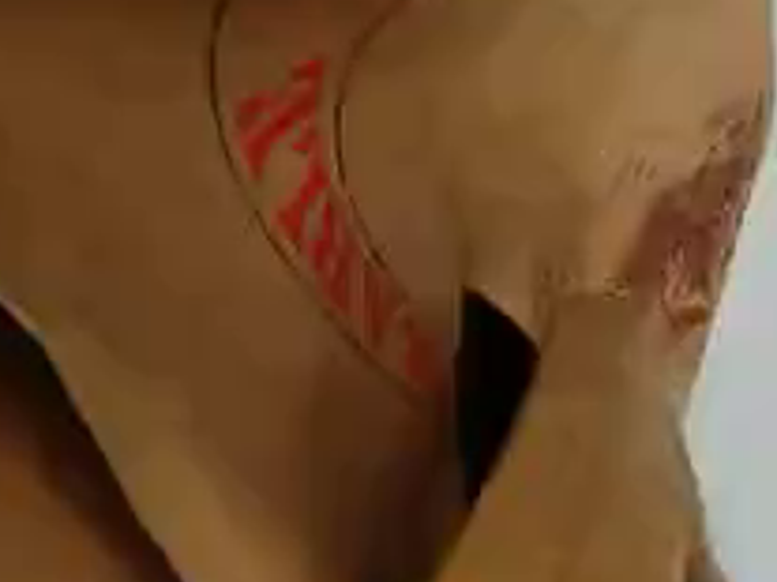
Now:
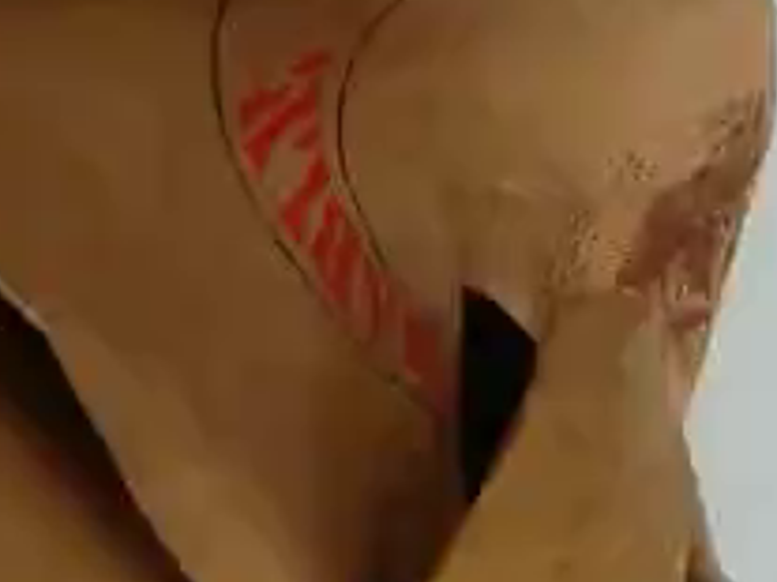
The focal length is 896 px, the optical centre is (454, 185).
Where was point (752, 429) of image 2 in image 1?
out of view
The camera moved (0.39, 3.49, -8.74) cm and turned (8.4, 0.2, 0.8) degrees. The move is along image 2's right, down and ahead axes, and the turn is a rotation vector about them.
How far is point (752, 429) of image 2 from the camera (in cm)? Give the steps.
Same point in image 1: out of view, so can't triangulate
Depth ≈ 76.1 cm
